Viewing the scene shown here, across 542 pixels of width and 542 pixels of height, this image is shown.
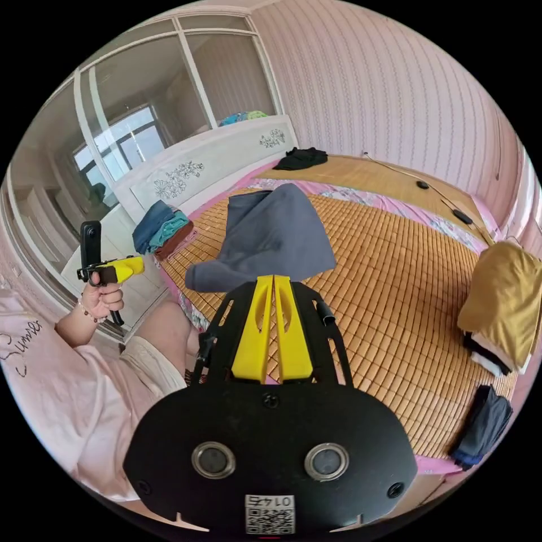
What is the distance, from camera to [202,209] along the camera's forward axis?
100.7cm

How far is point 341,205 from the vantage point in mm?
671

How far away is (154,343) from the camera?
350 millimetres

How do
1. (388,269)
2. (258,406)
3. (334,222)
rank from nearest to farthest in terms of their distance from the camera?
1. (258,406)
2. (388,269)
3. (334,222)

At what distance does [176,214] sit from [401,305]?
96.9 centimetres

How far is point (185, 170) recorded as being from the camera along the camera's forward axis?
874 millimetres

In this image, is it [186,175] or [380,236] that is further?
[186,175]

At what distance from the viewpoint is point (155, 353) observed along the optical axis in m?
0.320

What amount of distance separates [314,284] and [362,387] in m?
0.295

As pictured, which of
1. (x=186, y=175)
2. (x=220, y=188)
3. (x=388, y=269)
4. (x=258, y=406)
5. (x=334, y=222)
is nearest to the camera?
(x=258, y=406)

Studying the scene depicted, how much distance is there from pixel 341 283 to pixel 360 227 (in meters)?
0.282

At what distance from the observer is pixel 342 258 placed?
478mm

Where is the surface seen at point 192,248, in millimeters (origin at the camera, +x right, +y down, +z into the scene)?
(-393, -136, 721)

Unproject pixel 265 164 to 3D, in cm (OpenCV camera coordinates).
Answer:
(-5.5, -104.9, 128.5)

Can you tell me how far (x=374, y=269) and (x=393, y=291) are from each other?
0.092 meters

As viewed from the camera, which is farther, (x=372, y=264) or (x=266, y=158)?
(x=266, y=158)

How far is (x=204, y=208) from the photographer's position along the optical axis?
100.7cm

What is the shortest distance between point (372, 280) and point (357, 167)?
3.675 ft

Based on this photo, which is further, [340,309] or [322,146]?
[322,146]

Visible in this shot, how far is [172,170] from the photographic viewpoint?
813mm

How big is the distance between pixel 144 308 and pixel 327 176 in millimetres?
1834

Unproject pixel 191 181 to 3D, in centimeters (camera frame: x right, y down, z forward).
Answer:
(-57.6, -67.4, 93.4)

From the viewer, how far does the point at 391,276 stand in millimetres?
392
